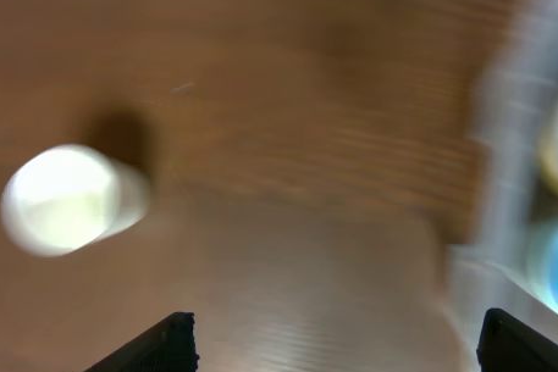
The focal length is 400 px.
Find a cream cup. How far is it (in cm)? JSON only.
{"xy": [64, 199], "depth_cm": 31.0}
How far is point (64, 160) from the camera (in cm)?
30.2
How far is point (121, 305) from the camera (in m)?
0.381
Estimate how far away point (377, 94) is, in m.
0.386
